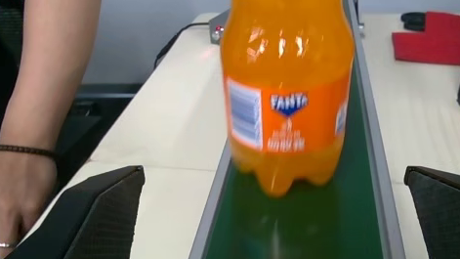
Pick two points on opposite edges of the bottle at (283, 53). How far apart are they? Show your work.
Actual span: about 5.8 cm
Edge pixels: (222, 53), (353, 53)
Span in the image = 353 - 222 = 131 px
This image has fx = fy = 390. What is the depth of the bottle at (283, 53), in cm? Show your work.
Depth = focal length * actual span / span in the image = 390 * 5.8 / 131 = 17.3 cm
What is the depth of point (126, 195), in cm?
9.0
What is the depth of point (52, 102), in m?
0.416
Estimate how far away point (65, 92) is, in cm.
42.8
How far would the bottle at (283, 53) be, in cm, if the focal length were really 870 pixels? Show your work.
Depth = focal length * actual span / span in the image = 870 * 5.8 / 131 = 38.5 cm
